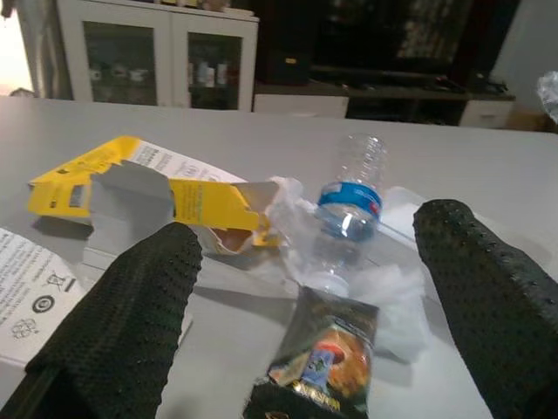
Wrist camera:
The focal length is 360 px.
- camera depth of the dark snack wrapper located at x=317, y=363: 17.7 cm
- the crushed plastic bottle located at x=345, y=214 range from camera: 28.0 cm
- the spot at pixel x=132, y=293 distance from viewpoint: 6.5 cm
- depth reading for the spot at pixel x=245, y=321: 23.6 cm
